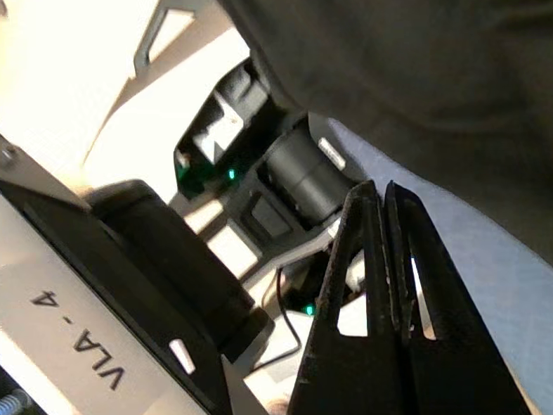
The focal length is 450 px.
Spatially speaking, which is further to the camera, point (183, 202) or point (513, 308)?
point (183, 202)

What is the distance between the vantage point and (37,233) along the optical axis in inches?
10.41

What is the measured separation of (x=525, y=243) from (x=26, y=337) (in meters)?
0.219

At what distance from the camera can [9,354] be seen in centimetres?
21.9

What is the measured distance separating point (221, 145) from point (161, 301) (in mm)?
418

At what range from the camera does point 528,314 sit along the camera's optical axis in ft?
0.395

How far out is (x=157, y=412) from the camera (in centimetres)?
24.6

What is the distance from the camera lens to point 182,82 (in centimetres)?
64.7

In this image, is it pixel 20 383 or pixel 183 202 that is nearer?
pixel 20 383

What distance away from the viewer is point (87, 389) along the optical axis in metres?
0.230

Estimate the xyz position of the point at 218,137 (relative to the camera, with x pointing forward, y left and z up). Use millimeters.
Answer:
(688, 83, 104)

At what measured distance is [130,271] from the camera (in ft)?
0.975

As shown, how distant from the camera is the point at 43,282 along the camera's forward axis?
9.79 inches

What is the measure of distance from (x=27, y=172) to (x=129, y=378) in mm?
136

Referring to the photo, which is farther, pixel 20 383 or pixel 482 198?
pixel 20 383

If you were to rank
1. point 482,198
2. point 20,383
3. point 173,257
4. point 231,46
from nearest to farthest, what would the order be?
point 482,198 → point 20,383 → point 173,257 → point 231,46

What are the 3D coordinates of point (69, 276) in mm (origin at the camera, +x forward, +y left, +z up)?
(261, 111, -37)

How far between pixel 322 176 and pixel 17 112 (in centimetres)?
100.8

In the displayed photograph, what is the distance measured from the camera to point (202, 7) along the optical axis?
616 millimetres

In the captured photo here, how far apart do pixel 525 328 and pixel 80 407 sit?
0.652 feet

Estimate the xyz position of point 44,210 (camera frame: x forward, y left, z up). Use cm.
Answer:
(27.5, 13.0, -0.2)

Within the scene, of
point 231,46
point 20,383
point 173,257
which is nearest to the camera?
point 20,383

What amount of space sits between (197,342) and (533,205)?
9.44 inches
